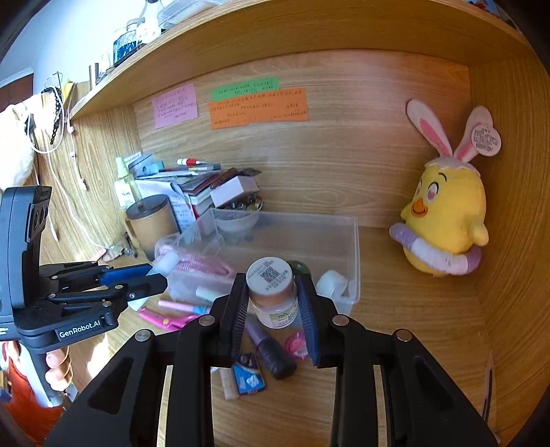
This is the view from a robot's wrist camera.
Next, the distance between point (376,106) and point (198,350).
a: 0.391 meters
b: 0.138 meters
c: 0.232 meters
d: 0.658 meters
a
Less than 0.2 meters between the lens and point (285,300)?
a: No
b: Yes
b
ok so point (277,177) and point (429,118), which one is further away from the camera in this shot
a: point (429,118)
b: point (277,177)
b
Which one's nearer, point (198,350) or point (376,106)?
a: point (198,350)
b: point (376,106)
a
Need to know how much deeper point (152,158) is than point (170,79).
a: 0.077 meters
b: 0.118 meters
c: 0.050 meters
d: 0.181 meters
d
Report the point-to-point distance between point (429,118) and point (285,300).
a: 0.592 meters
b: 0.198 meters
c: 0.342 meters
c
